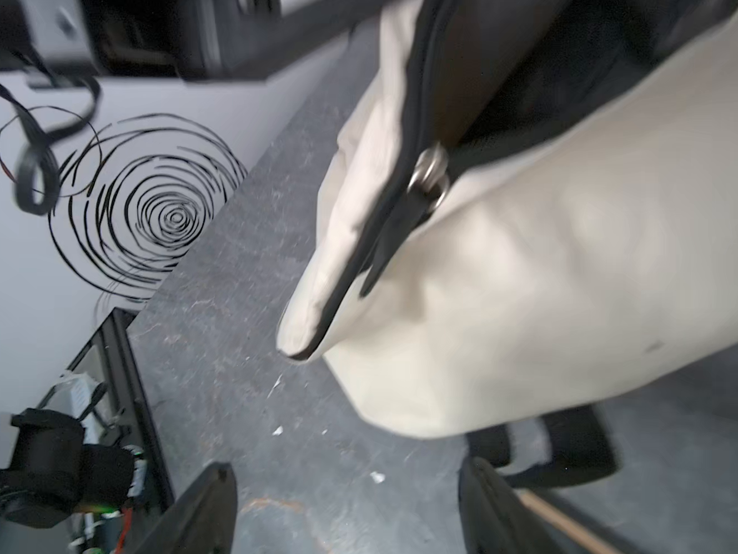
Query: Out of the surface at [478, 1] and the surface at [713, 411], which is closer in?
A. the surface at [713, 411]
B. the surface at [478, 1]
Result: B
Query: Given 30 centimetres, is the surface at [363, 186] nearer the camera than that?
A. No
B. Yes
Result: B
Query: camera distance: the surface at [451, 477] less than the surface at [340, 425]?
A. No
B. Yes
Result: B
Query: the depth at the surface at [642, 415]?
A. 25.1 centimetres
B. 11.7 centimetres
Result: A
Query: Looking at this photo, what's the depth of the surface at [294, 23]?
A. 10.5 centimetres
B. 16.6 centimetres
Result: A
Query: Between the surface at [363, 186] and the surface at [642, 415], what's the distance?
A. 42.2 centimetres
B. 24.0 centimetres
C. 74.0 centimetres
Result: B
